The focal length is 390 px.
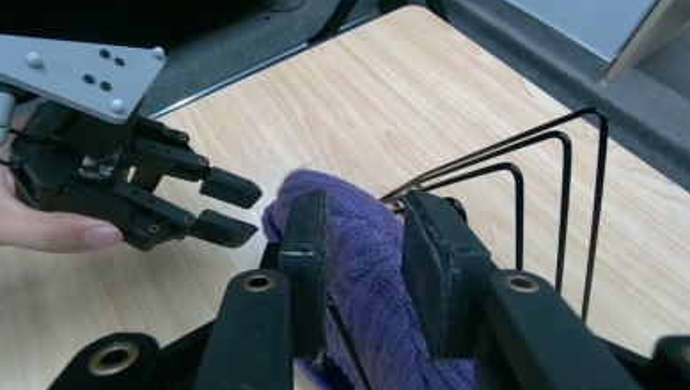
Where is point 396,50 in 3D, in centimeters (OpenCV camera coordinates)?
(6.3, -17.8, 47.7)

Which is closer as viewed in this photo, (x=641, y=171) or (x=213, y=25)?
(x=641, y=171)

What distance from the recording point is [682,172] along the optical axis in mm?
1112

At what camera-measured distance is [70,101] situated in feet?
0.551

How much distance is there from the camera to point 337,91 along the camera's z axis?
1.439ft

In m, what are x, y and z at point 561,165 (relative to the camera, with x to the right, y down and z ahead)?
(0.213, -0.029, 0.384)

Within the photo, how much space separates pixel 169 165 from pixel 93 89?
0.284 ft

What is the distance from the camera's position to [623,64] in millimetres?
1249

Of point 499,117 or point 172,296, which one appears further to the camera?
point 499,117

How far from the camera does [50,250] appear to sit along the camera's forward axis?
201mm

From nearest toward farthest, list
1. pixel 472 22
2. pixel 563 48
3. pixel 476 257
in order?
pixel 476 257
pixel 563 48
pixel 472 22

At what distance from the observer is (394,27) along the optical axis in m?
0.502

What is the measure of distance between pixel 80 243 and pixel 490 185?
0.330 m

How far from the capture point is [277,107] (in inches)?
16.82

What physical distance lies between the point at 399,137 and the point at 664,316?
0.265 meters

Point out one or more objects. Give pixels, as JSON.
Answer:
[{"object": "rack wire", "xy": [564, 215]}, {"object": "beanie", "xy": [375, 295]}]

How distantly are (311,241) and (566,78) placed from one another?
4.937 feet

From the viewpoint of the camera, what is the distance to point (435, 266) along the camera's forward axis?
0.079 m
